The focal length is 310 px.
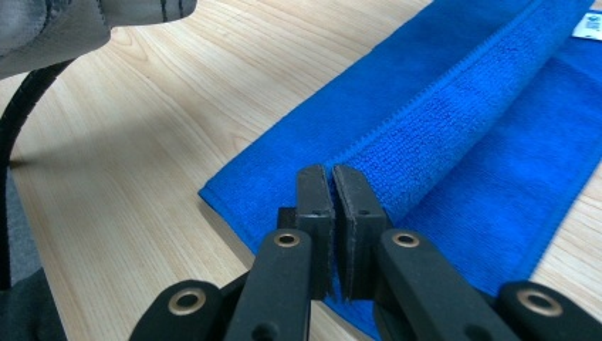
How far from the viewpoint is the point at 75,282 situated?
0.16 metres

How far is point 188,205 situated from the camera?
18.1 cm

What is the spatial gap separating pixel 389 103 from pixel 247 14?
0.19 metres

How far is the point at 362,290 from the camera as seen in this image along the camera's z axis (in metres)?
0.08

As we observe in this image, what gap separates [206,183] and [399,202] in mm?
115

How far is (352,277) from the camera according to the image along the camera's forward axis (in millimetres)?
77

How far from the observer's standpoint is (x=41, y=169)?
214 mm

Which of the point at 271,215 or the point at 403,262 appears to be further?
the point at 271,215

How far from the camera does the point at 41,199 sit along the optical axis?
19.8 cm

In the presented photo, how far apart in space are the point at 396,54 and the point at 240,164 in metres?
0.14

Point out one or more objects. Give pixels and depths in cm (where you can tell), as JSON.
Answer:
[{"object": "towel", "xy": [460, 107], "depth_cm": 14.1}, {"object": "white label", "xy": [588, 24]}]

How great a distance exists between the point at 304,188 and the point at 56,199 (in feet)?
0.62

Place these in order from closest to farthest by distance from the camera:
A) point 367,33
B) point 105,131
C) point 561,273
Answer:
point 561,273 < point 105,131 < point 367,33

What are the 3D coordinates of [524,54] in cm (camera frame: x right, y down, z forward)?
(12.1, -6.3, 16.6)

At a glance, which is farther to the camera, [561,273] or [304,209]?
[561,273]

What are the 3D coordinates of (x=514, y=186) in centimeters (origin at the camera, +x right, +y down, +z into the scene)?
(11.0, 0.9, 15.7)

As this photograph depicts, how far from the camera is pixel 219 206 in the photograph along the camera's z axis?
0.17m

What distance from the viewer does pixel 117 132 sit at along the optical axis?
22.6 centimetres
